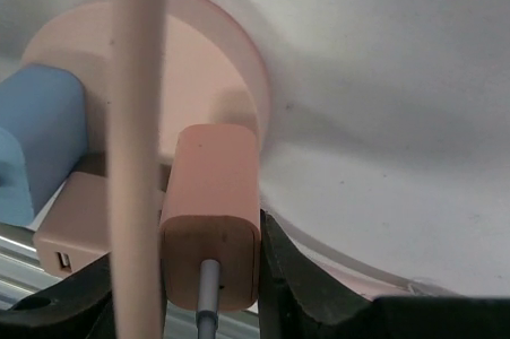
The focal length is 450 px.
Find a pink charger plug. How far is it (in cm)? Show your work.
Location: (210, 219)
Edges: (161, 217), (259, 217)
Size in the image = 259 - 161 = 98 px
Actual size ≈ 2.5 cm
Distance from the camera = focal length * actual size / size in the image = 450 * 2.5 / 98 = 11.5 cm
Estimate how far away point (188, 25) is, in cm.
14.5
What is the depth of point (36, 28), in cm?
18.9
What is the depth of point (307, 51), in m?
0.172
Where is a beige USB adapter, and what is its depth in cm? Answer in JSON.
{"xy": [79, 225], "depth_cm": 15.1}
